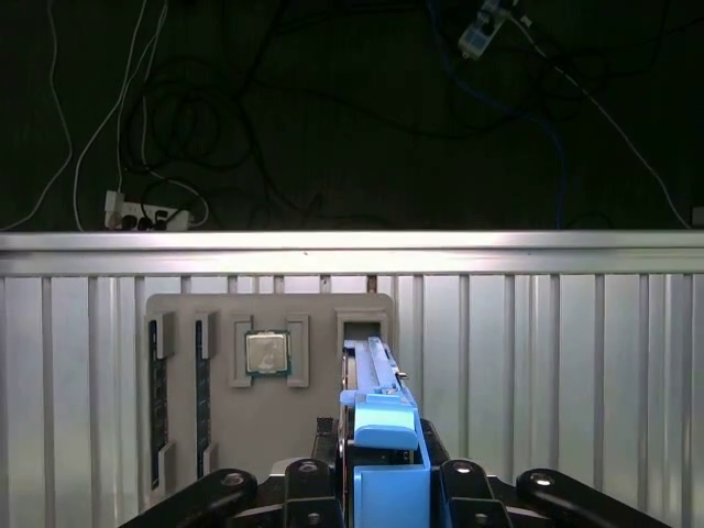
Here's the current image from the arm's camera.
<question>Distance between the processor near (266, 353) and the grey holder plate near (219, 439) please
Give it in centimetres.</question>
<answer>The distance is about 9 centimetres.</answer>
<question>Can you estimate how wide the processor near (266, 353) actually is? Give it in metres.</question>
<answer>Probably around 0.04 metres.</answer>
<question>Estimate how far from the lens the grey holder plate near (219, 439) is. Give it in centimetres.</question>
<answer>Roughly 37 centimetres from the viewpoint.</answer>
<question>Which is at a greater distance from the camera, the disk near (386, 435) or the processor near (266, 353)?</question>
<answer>I'd go with the processor.</answer>
